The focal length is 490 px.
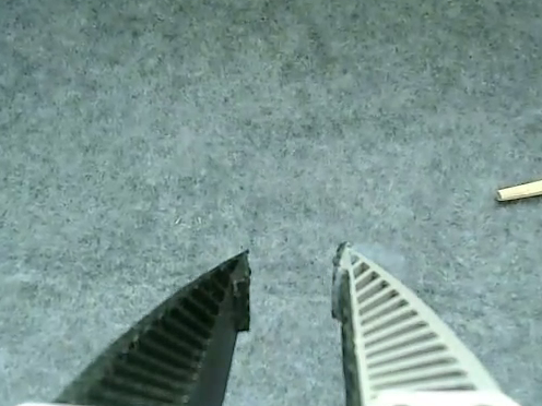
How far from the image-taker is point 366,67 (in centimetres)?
20.4

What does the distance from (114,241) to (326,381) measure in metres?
0.094

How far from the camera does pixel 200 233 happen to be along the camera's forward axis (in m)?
0.189

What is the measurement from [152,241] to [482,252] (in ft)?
0.413

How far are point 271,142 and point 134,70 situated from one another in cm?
6.4

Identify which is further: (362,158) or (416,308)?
(362,158)

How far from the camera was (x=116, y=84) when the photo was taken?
0.662 ft

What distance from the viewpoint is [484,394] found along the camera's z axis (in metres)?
0.080

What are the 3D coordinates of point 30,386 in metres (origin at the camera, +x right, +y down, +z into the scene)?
(-0.085, 0.065, 0.178)

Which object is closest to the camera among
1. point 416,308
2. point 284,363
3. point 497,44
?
point 416,308

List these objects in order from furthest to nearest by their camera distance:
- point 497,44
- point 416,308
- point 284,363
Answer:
point 497,44
point 284,363
point 416,308

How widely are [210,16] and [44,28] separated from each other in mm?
69

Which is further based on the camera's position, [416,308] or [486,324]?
[486,324]

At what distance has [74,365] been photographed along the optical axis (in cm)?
17.9

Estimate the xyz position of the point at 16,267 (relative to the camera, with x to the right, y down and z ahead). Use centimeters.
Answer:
(-9.5, 2.4, 18.6)

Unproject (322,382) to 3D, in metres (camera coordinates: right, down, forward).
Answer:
(0.019, 0.064, 0.178)

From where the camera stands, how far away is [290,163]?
0.638 ft

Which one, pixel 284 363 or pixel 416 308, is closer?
pixel 416 308

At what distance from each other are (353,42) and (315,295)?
0.348 feet

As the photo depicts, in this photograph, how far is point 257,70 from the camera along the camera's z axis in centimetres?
20.3

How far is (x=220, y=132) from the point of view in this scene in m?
0.197

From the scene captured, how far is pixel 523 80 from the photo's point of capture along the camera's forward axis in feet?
0.667

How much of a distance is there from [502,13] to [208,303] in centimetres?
18.2
